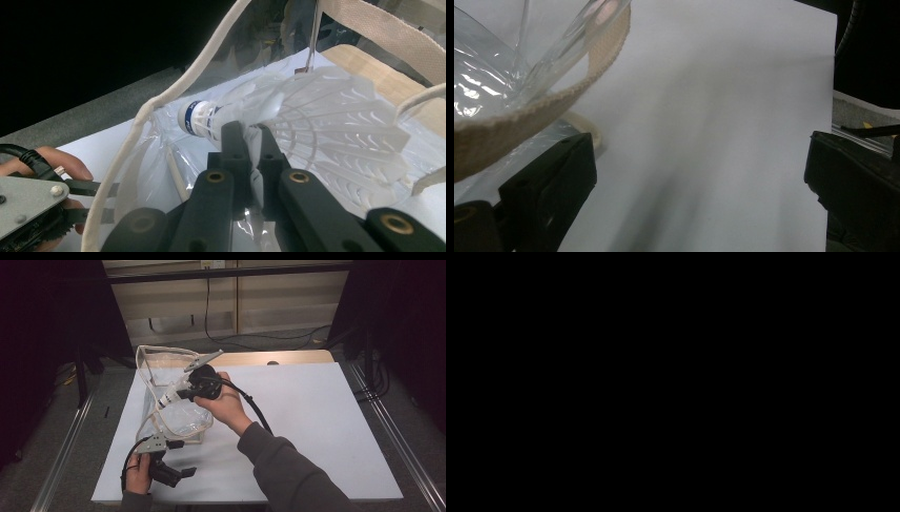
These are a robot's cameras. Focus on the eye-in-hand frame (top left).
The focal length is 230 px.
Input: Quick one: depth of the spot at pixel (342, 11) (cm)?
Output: 22.4 centimeters
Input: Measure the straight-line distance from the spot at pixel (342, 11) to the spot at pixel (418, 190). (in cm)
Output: 21.1 centimeters
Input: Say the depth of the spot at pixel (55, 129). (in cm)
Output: 129.8 centimeters
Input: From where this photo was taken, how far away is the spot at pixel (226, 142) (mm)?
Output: 93 millimeters
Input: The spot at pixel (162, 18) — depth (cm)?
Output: 121.4 centimeters
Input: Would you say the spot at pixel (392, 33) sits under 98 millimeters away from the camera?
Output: No
